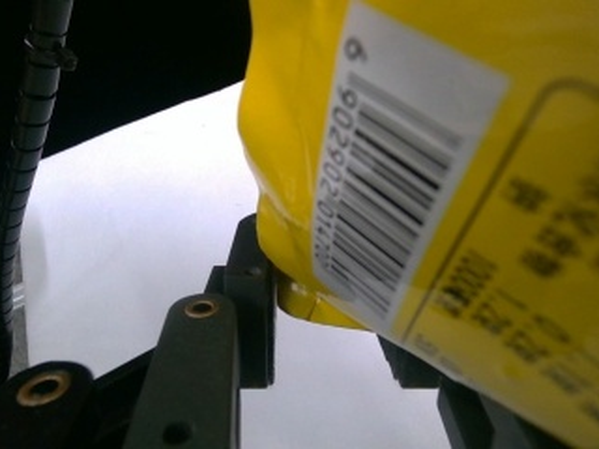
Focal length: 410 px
- So is the spot at <553, 347> further from the camera than 5 in, would you say? Write 1 for yes and 0 for no.
- 0
- How much farther from the viewer is the spot at <122, 139> than the spot at <332, 236>? (in inches)
- 12.8 in
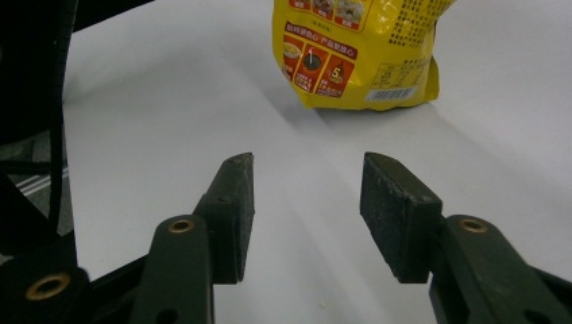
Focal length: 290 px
- So is the pouch at <358, 56> further from the camera than 4 in, would you say? Write 1 for yes and 0 for no.
- 1
- How much farther from the viewer is the spot at <55, 243> than the spot at <406, 23>? (in inches)
- 4.2 in
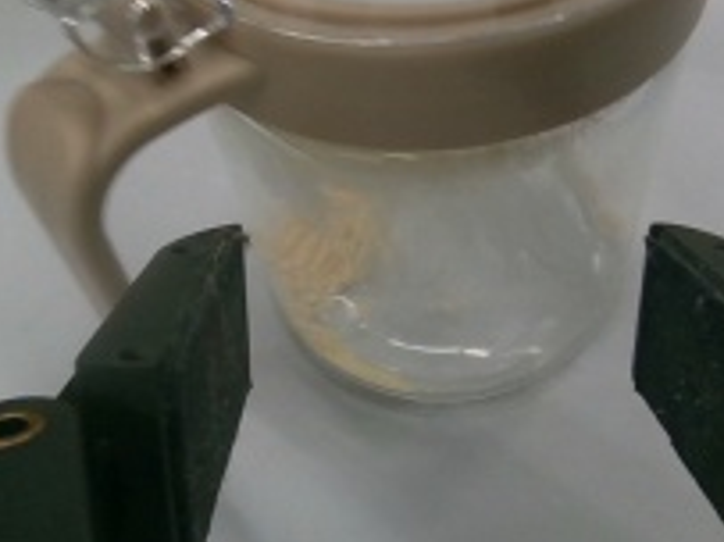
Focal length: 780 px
- So is the spot at <358, 443> further from the camera than 3.3 in, would you say? Write 1 for yes and 0 for no.
- 1
